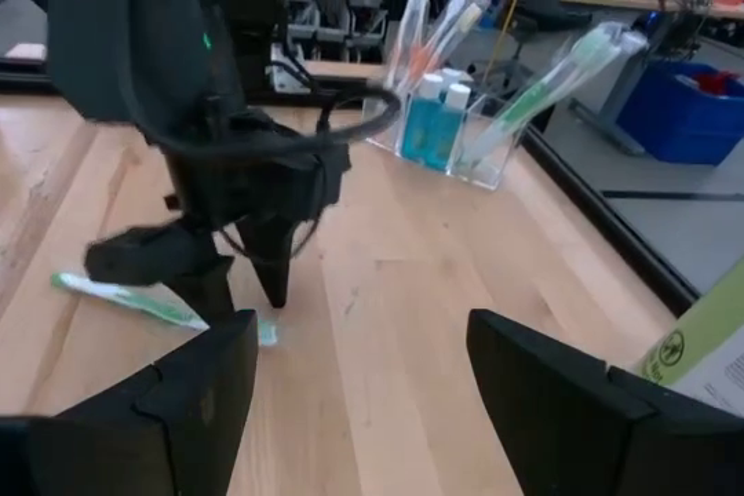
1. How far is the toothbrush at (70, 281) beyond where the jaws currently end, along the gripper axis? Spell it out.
twenty centimetres
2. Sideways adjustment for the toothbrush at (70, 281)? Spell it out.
left twenty centimetres
